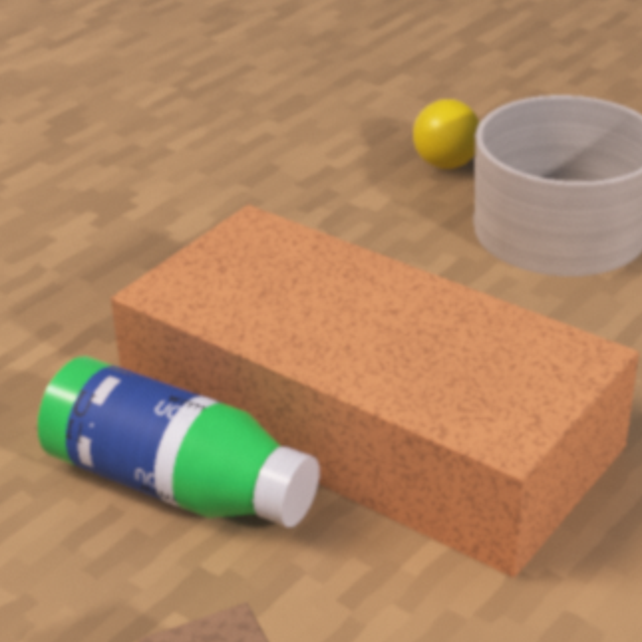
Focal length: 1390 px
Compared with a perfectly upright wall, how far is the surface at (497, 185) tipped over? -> 1°
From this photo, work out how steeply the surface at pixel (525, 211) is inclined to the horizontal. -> 89°
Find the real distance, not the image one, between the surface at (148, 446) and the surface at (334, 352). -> 8.7 centimetres
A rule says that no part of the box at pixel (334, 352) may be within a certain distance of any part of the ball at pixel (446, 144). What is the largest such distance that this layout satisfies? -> 15.0 centimetres
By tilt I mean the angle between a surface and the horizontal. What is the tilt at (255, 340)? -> 0°
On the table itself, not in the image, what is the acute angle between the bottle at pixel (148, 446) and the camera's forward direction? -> 60°
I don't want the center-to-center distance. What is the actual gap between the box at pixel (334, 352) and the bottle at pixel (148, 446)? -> 0.9 centimetres
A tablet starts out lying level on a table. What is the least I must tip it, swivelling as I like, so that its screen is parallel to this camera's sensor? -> 54°
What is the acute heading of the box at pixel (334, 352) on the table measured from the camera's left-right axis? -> 36°
